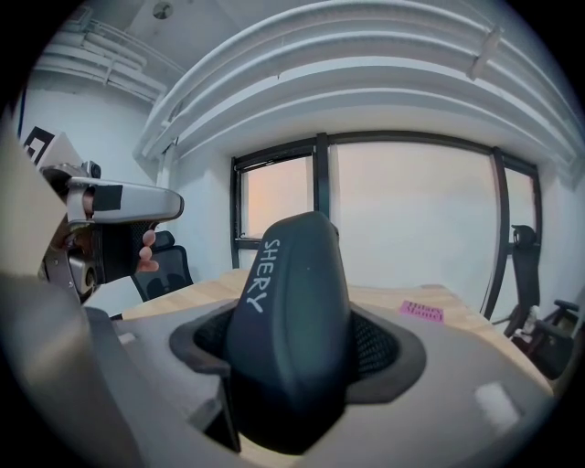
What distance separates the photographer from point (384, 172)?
0.894 m

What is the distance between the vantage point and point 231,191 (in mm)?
1323

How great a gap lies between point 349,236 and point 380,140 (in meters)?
0.823

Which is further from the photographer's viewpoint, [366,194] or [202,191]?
[202,191]

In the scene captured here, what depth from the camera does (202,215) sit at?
116.9 cm

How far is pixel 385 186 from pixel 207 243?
5.159 feet

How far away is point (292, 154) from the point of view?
1091 millimetres

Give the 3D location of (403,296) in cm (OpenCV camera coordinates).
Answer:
(51.7, 30.1, 51.3)

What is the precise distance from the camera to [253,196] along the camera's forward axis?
1.341m

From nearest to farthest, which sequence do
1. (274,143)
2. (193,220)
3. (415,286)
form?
(415,286)
(274,143)
(193,220)

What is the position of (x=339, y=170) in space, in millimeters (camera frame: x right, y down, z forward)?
(368, -500, 1021)

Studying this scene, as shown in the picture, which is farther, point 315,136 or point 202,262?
point 202,262

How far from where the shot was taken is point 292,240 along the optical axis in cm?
10.2

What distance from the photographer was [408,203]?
33.33 inches

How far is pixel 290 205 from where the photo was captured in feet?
3.949

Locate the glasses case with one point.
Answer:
[292, 320]

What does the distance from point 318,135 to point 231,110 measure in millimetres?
762

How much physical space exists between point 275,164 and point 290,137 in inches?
10.49
